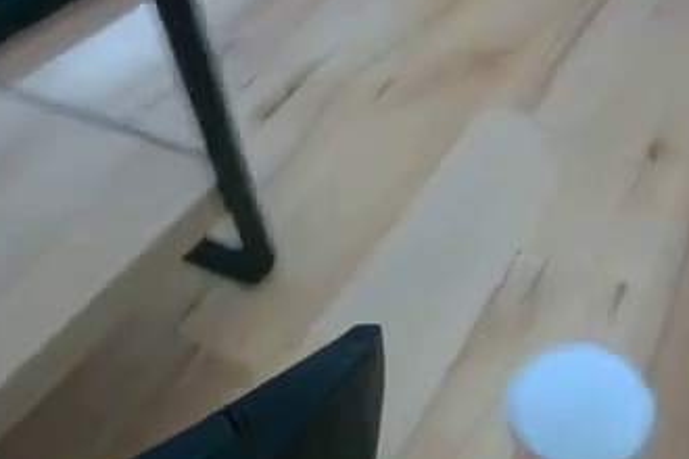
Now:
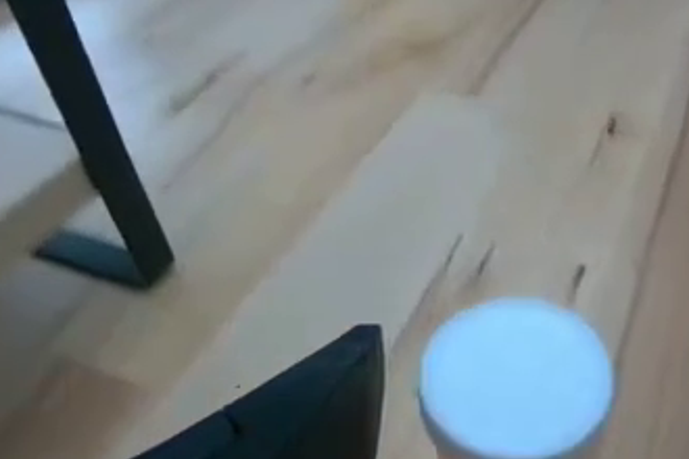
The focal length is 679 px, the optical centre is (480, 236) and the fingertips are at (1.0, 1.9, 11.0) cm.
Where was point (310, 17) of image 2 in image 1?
[382, 23]
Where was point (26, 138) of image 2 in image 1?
[166, 167]
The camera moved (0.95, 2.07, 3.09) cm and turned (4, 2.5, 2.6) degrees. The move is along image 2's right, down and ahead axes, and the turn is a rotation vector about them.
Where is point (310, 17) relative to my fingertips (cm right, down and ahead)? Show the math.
In image 1: (382, 23)
Lens distortion: small
Without the rotation = (382, 23) rotated by (-4, -2.5, -2.6) degrees = (345, 78)
Disparity in y = 78 - 17 = 61 px
Pixels from centre = 78 - 236 = -158 px
Depth = (focal length * move down - pixels from centre * move ahead) / disparity = (679 * 2.07 - (-158) * 3.09) / 61 = (1405.53 - (-488.22)) / 61 = 1893.75 / 61 = 31.0 cm
Right of the camera = (x - centre x) * depth / focal length = (310 - 480) * 31.0 / 679 = -7.8 cm
Down from the camera = (y - centre y) * depth / focal length = (17 - 236) * 31.0 / 679 = -10.0 cm
Offset = (right, down, depth) - fingertips = (-7.8, -10.0, 31.0) - (1.0, 1.9, 11.0) = (-8.8, -11.9, 20.0) cm
Between the fingers? no
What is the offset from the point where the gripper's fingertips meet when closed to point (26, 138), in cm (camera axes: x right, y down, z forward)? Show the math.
In image 1: (166, 167)
Lens distortion: small
Without the rotation = (166, 167) rotated by (-4, -2.5, -2.6) degrees = (129, 229)
Disparity in x = 129 - 26 = 103 px
Pixels from centre = 129 - 480 = -351 px
Depth = (focal length * move right - pixels from centre * move ahead) / disparity = (679 * 0.95 - (-351) * 3.09) / 103 = (645.05 - (-1084.59)) / 103 = 1729.64 / 103 = 16.8 cm
Right of the camera = (x - centre x) * depth / focal length = (26 - 480) * 16.8 / 679 = -11.2 cm
Down from the camera = (y - centre y) * depth / focal length = (138 - 236) * 16.8 / 679 = -2.4 cm
Offset = (right, down, depth) - fingertips = (-11.2, -2.4, 16.8) - (1.0, 1.9, 11.0) = (-12.2, -4.3, 5.8) cm
Between the fingers? no
